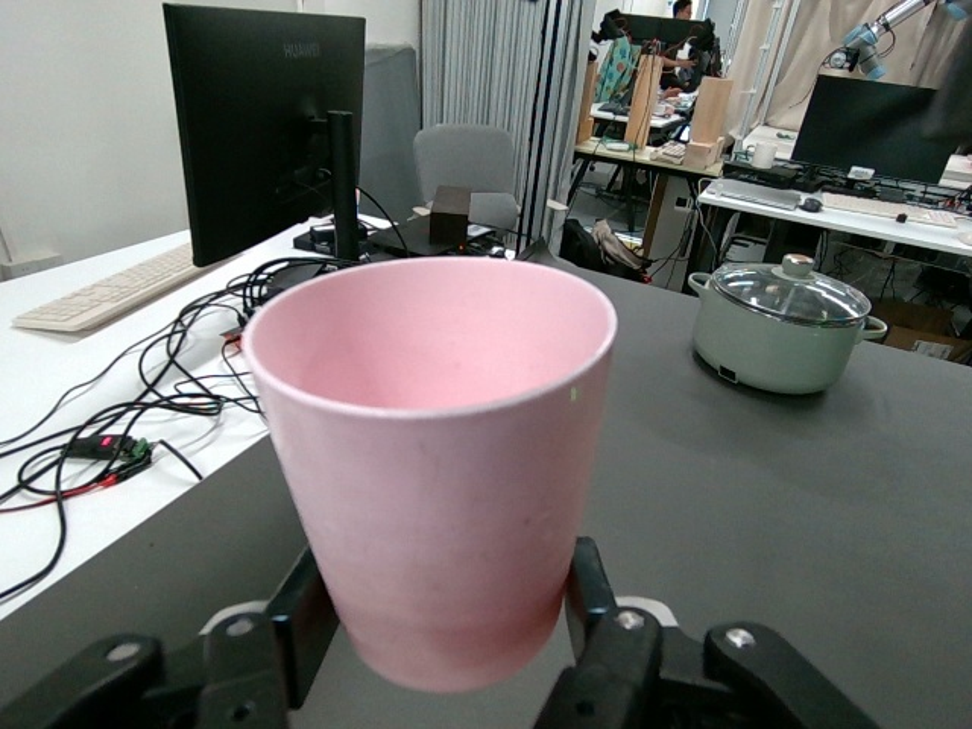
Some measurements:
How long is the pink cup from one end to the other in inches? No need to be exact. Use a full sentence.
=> The overall length of the pink cup works out to 4 in.
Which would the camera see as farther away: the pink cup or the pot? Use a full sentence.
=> Comparing the pink cup with the pot, the object at greater depth is the pot.
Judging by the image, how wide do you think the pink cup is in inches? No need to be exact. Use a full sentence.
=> Side to side, the width of the pink cup is about 2 in.
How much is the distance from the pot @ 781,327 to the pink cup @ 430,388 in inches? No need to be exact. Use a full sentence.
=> The real-world distance between the pot @ 781,327 and the pink cup @ 430,388 is approximately 33 in.
